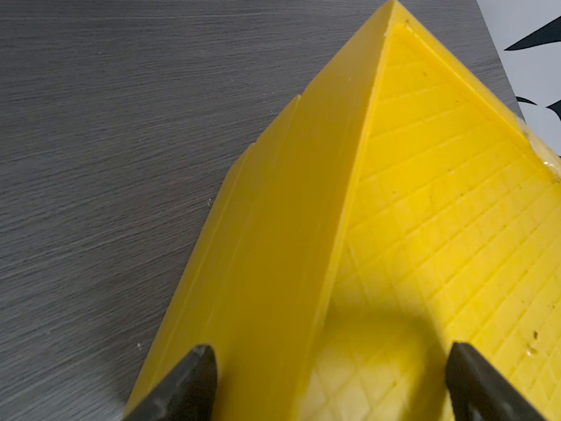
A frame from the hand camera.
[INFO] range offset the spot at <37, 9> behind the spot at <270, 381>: 19.9 cm
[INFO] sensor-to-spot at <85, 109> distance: 27.3 cm
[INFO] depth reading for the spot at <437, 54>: 11.4 cm
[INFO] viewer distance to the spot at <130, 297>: 26.3 cm
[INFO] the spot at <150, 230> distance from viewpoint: 27.5 cm
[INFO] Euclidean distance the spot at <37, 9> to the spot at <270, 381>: 33.0 cm
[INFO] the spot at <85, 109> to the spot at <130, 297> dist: 14.3 cm
